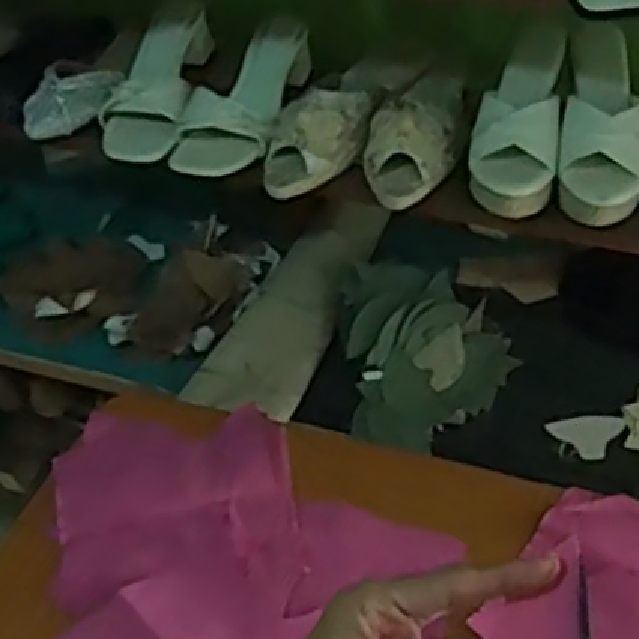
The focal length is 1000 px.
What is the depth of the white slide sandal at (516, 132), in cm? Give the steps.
Endpoints: (529, 27), (514, 219)
True size: about 19.0 cm
Size in the image = sqrt((529 - 514)^2 + (219 - 27)^2) = 193 px
Distance = focal length * true size / size in the image = 1000 * 19.0 / 193 = 98.4 cm
